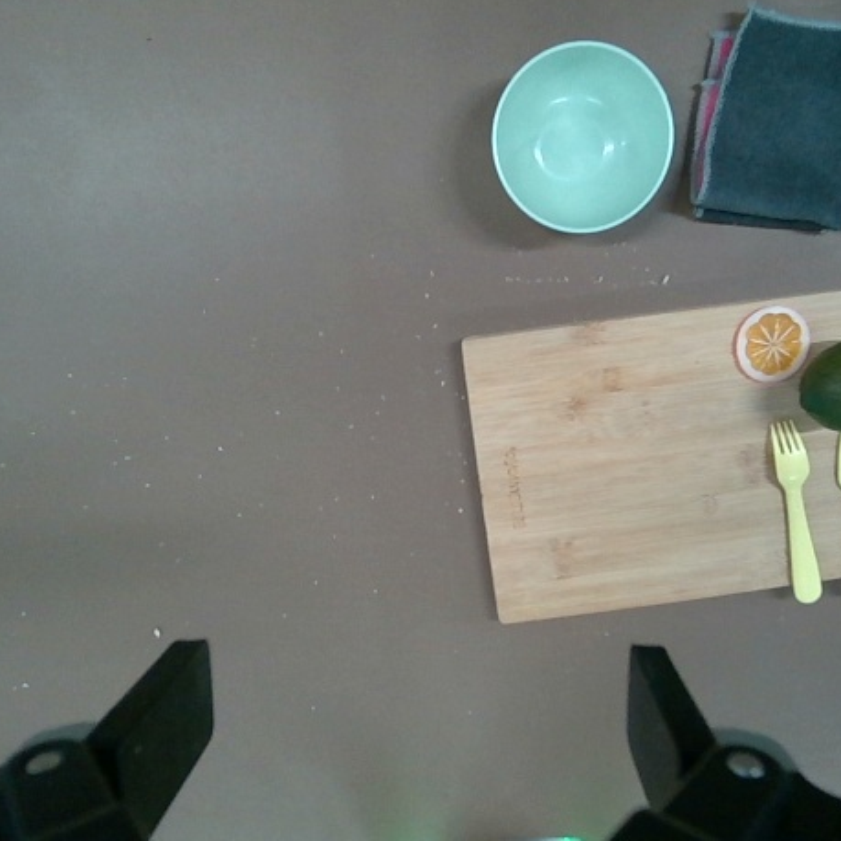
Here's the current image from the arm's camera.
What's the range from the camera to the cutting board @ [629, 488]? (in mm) It's roughly 559 millimetres from the lens.
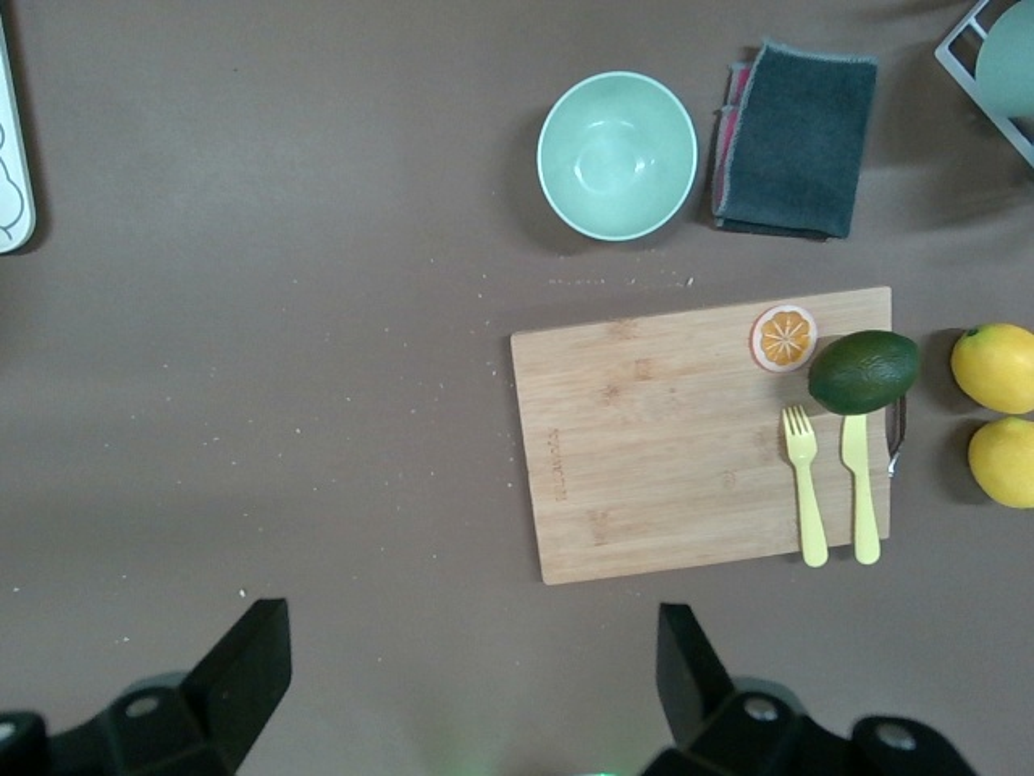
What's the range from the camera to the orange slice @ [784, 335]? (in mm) It's roughly 533 millimetres from the lens.
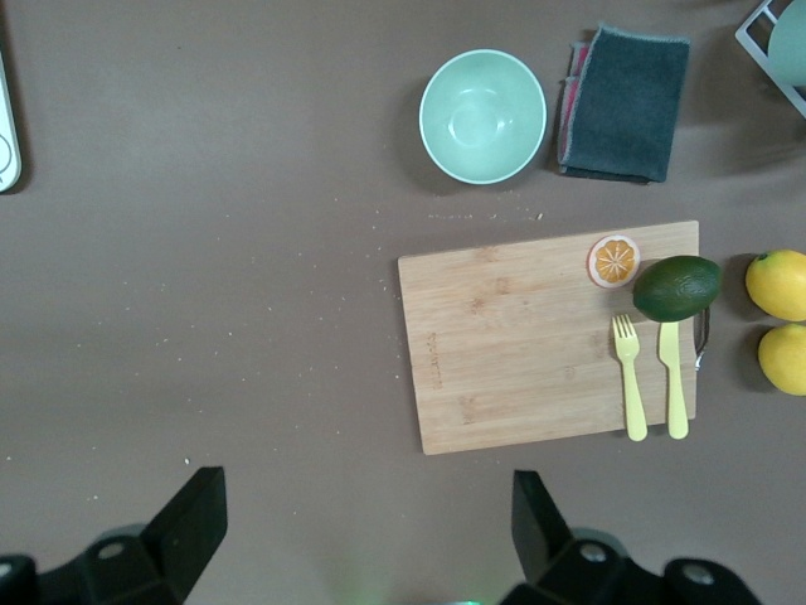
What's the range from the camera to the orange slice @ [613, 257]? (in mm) It's roughly 525 millimetres from the lens.
